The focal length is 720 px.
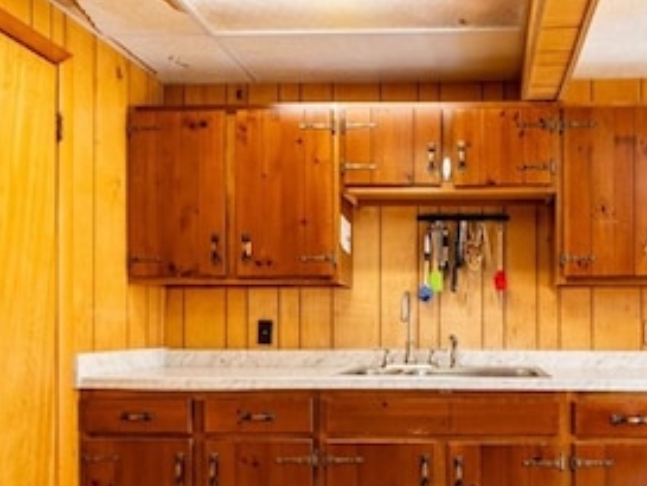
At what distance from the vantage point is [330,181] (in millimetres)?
3181

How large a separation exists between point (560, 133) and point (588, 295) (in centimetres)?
74

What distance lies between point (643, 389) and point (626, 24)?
1412 millimetres

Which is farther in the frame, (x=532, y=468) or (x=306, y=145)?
(x=306, y=145)

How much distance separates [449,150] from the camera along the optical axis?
3083 millimetres

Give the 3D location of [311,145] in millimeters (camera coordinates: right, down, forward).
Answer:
(-22, -394, 3224)

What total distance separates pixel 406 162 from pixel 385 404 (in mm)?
1040

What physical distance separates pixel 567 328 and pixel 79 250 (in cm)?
205

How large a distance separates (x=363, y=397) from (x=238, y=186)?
3.62 ft

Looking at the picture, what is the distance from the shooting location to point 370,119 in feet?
10.4

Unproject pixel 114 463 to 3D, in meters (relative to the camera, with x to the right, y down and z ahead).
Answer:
(-0.78, 0.87, 2.93)

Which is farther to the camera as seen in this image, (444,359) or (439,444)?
(444,359)

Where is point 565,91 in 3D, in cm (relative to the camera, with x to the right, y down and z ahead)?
(102, -63, 300)

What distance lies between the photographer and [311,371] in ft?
10.9

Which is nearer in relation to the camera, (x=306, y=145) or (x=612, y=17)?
(x=612, y=17)

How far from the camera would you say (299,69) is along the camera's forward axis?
3511mm

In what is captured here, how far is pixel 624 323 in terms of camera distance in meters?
3.10

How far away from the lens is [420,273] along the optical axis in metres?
3.38

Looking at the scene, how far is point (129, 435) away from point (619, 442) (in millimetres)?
1893

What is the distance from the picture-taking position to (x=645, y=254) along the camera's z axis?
9.33 feet

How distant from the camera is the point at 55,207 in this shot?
2.92m
